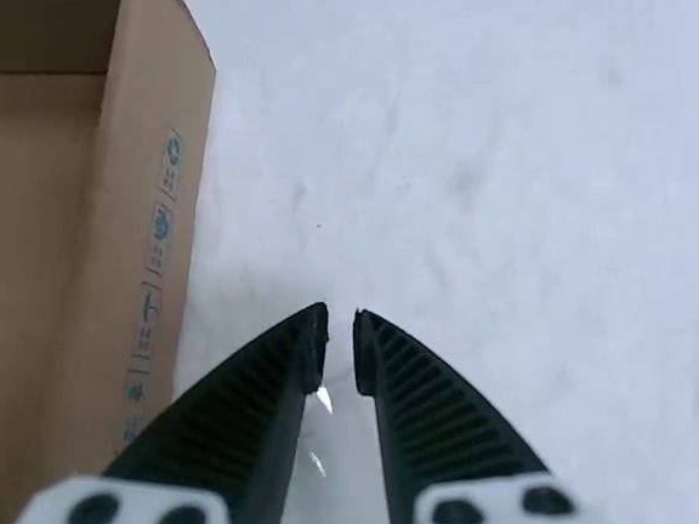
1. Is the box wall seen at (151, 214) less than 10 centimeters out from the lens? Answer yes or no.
No
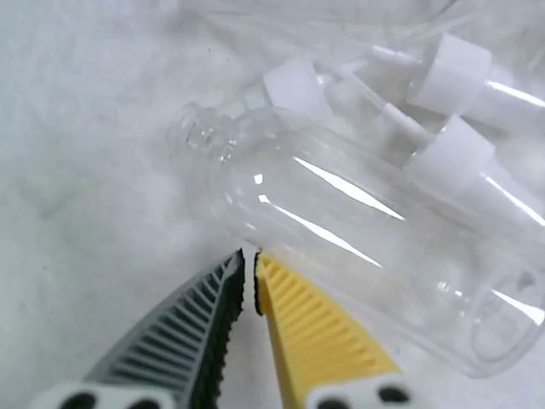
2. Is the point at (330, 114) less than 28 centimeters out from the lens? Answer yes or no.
Yes
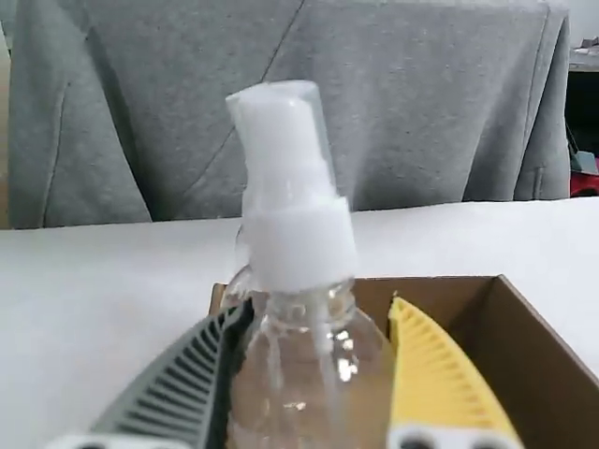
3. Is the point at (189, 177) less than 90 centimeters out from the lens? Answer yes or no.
Yes
